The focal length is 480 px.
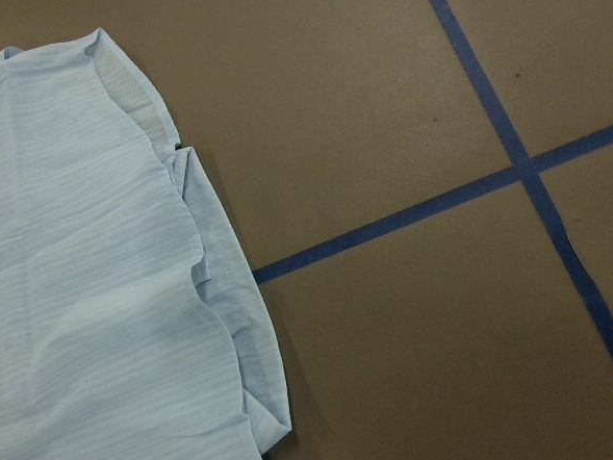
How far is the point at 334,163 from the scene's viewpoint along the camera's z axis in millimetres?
313

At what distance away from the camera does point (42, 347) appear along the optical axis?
13.20 inches

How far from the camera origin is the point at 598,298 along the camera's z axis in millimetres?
248

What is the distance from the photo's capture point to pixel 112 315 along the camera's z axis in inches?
12.86

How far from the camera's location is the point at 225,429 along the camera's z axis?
0.284 metres

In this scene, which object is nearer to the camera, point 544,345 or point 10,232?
point 544,345

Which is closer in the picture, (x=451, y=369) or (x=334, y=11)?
(x=451, y=369)

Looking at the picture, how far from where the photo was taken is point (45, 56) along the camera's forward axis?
415 millimetres

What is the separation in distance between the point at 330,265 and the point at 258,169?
3.39 inches

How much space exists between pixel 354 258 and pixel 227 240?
0.284ft

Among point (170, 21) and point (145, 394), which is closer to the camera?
point (145, 394)

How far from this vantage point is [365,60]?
32.5 cm

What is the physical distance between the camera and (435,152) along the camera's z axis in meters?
0.294

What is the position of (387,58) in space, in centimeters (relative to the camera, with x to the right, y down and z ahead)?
(5.4, -11.4, 32.1)

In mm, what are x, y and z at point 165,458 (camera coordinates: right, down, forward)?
(-85, 139, 293)

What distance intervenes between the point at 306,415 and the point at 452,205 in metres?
0.149

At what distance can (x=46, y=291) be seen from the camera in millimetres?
348

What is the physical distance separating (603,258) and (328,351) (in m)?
0.158

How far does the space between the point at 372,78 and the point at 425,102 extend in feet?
0.133

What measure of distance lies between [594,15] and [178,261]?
0.302m

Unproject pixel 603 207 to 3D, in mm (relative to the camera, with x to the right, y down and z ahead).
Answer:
(161, -12, 258)

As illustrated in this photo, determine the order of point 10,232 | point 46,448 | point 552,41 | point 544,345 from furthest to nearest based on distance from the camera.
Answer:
1. point 10,232
2. point 46,448
3. point 552,41
4. point 544,345

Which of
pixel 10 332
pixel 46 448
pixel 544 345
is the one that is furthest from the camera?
pixel 10 332
